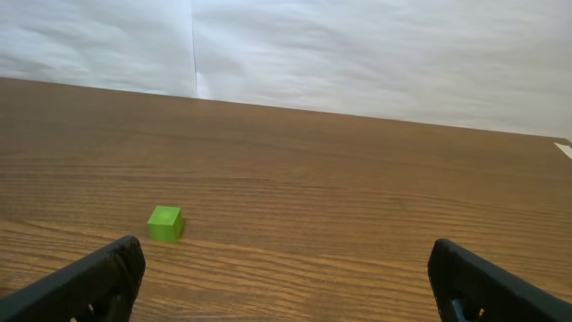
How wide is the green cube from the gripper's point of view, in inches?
Around 1.4 inches, I'd say.
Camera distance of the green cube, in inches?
Depth: 11.9 inches.
